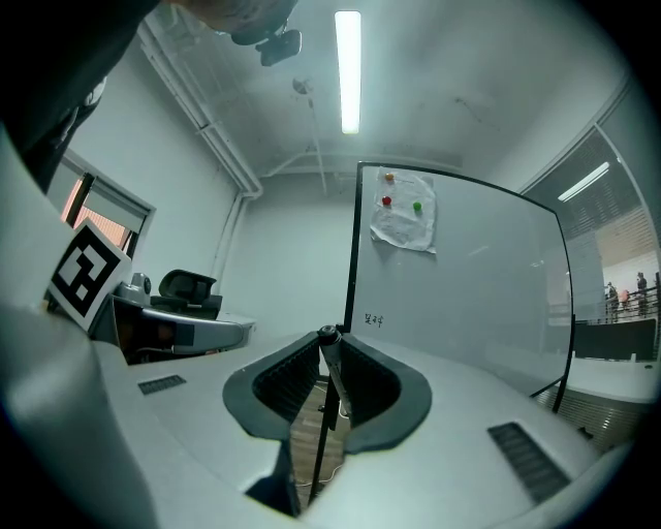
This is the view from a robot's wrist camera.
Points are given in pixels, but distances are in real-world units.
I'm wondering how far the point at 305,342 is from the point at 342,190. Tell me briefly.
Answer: Looks like 2.78 meters.
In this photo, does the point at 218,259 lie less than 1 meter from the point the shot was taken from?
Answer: no
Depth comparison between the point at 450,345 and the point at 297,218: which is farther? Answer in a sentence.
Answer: The point at 297,218 is the more distant one.
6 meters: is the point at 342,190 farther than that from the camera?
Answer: no
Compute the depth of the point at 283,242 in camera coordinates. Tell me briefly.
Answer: 2.35 meters.
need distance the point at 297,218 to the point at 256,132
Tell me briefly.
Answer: roughly 1.56 meters
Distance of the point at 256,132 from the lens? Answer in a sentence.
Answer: It's about 1.91 meters away.
